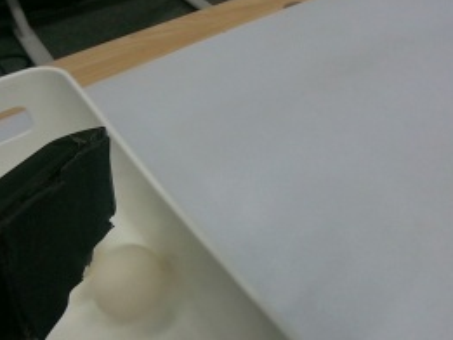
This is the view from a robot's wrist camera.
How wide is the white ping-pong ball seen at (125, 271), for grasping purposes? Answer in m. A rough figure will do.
0.04 meters
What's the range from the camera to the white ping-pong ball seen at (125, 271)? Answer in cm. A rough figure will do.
23 centimeters
